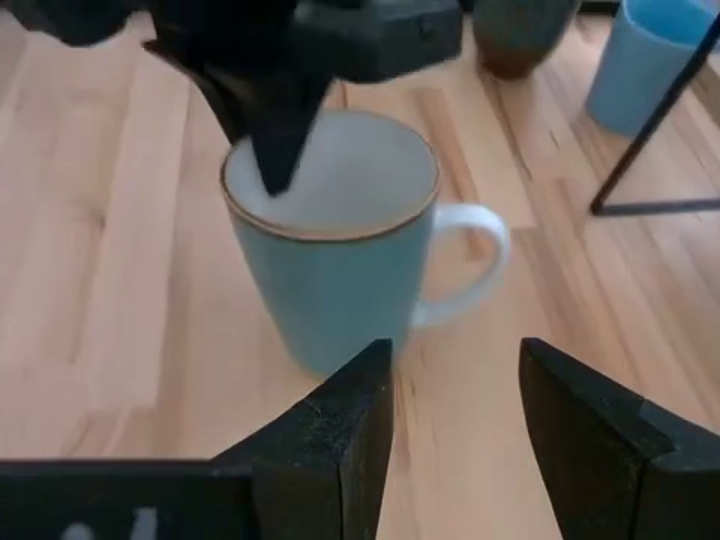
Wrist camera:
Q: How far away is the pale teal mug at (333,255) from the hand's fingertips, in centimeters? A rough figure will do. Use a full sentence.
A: The straight-line distance between the gripper tips and the pale teal mug at (333,255) is 9 cm.
